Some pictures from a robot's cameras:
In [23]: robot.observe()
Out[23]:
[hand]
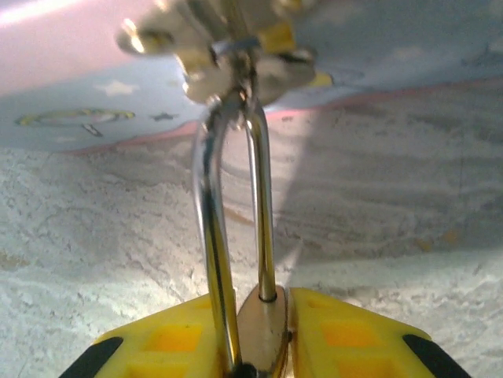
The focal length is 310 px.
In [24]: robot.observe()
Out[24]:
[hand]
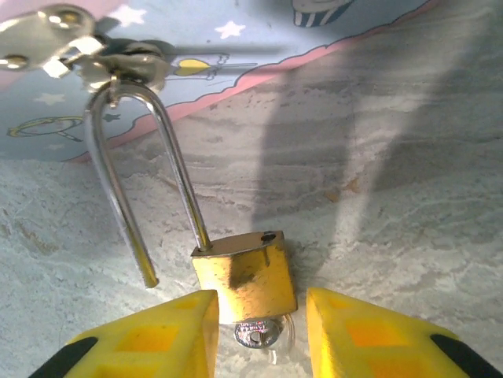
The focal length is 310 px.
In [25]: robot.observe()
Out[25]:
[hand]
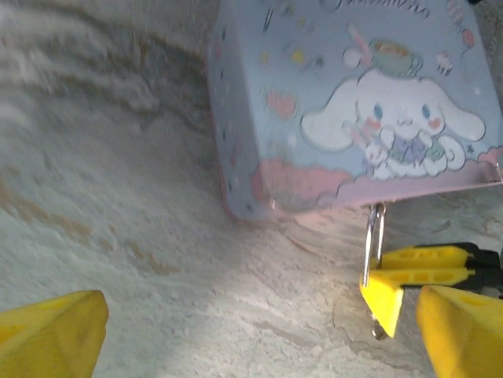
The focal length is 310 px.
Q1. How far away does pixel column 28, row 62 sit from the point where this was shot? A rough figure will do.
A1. approximately 0.18 m

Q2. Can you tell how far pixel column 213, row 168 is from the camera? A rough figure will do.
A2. approximately 0.20 m

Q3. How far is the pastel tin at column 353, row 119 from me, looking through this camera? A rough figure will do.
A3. approximately 0.15 m

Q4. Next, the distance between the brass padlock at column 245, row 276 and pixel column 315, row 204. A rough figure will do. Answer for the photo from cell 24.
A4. approximately 0.03 m

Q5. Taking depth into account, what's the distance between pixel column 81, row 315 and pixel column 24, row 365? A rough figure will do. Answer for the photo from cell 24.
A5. approximately 0.06 m

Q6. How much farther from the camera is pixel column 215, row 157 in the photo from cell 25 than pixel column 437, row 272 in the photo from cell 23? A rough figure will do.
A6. 0.12 m

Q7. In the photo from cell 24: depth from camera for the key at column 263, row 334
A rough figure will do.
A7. approximately 0.11 m

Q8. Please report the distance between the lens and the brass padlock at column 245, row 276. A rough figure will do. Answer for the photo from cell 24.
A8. approximately 0.09 m

